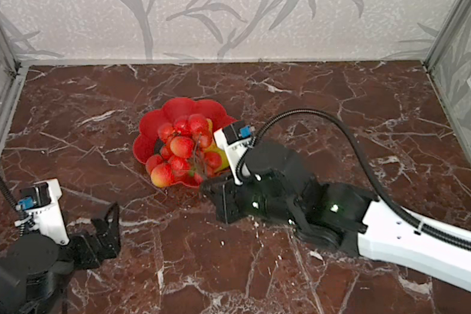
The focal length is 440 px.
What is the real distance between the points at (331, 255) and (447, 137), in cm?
45.5
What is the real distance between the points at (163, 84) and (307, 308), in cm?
65.1
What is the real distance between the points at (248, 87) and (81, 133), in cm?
44.9
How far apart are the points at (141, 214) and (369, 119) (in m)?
0.61
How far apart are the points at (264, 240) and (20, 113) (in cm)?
68.3
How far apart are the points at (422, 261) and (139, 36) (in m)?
0.91
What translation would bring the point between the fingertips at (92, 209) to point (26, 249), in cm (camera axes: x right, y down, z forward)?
-2.6, -0.3, -20.3
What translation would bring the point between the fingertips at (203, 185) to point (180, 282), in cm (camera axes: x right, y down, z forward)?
-4.4, 20.9, 10.7
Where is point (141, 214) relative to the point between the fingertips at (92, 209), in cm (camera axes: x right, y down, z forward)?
4.7, 6.9, 23.6
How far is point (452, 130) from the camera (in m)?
1.12
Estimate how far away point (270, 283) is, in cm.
86.1
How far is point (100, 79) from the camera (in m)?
1.21
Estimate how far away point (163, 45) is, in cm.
124.0
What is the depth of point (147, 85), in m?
1.19
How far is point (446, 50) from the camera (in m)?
1.21
